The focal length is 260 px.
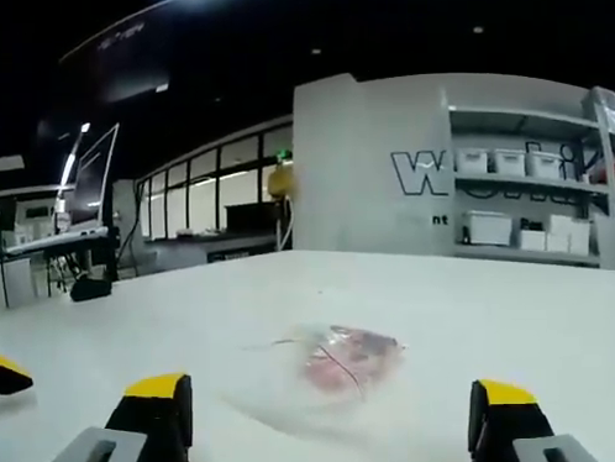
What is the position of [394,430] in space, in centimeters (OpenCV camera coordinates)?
(5.0, 11.5, 11.3)

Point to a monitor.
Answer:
(80, 194)

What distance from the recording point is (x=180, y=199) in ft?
15.533

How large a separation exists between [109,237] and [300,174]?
2.467m

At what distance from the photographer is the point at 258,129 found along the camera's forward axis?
12.642 feet

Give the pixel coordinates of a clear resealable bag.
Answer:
[334, 361]

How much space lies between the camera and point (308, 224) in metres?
2.883

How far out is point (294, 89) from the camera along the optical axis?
2.939 m

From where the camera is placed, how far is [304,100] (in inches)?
112.38

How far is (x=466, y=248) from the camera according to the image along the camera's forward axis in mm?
1817

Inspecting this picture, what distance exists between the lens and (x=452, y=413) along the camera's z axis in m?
0.117

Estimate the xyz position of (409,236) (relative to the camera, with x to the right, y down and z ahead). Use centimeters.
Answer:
(100.6, 4.0, 245.4)

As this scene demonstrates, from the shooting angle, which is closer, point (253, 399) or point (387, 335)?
point (253, 399)

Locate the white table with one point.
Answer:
(556, 325)

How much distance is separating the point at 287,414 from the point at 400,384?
8.7 centimetres

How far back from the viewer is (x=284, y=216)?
2731 mm

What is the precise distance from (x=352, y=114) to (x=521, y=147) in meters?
1.817

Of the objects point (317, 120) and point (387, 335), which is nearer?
point (387, 335)

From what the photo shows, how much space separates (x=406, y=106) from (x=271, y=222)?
6.437 feet

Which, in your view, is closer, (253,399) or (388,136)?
(253,399)
